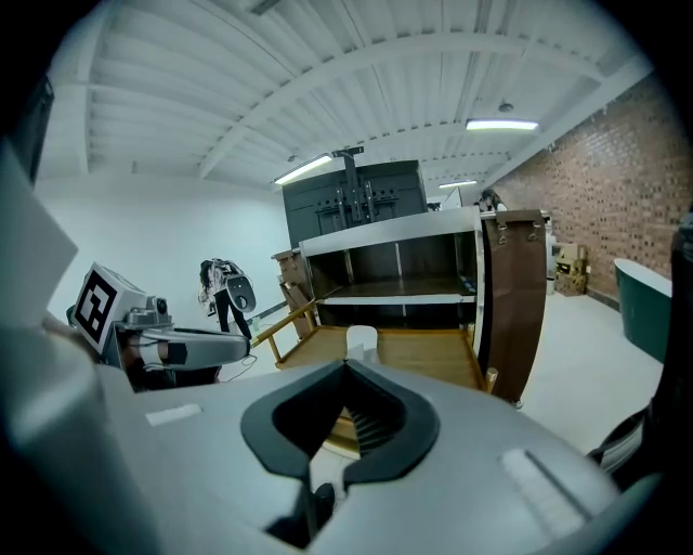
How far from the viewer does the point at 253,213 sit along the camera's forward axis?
3066 millimetres

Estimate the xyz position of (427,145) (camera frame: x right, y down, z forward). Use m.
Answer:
(1.694, -2.844, 2.752)

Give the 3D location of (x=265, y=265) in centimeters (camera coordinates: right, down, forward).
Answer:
(-177.6, -28.1, 330.1)

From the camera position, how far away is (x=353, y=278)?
1.20m

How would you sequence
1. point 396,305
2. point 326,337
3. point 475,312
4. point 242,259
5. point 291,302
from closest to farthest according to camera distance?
point 475,312 < point 326,337 < point 291,302 < point 396,305 < point 242,259

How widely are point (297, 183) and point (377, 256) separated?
957 millimetres

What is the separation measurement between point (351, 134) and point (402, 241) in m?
2.58

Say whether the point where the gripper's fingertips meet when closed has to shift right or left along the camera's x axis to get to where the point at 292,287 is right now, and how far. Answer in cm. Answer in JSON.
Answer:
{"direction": "left", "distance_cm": 28.3}

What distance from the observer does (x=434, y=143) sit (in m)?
2.65

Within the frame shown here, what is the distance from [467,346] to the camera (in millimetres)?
437

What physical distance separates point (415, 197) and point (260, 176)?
10.639 feet

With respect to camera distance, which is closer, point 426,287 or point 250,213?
point 426,287

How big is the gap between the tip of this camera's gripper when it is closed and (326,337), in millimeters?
624

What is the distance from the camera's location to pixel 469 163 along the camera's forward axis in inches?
135.78

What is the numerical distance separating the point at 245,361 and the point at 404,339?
75.26 inches

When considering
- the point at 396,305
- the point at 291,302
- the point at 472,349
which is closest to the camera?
the point at 472,349

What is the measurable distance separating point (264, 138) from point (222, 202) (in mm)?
1417

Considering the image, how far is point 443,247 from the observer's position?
0.88 meters

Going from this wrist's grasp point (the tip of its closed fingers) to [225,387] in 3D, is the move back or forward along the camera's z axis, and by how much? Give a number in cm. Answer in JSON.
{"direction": "back", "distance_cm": 5.1}

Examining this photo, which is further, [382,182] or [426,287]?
[382,182]

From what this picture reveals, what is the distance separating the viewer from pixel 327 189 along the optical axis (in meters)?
1.25

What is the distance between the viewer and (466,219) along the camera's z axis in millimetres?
446

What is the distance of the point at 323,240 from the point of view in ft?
2.34

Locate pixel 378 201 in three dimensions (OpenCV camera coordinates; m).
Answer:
(0.229, -0.587, 1.169)

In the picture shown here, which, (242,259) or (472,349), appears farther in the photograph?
(242,259)

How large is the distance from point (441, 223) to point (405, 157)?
4.00 meters

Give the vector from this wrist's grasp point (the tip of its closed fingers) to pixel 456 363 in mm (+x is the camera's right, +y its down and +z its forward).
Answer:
(319, 194, 285)
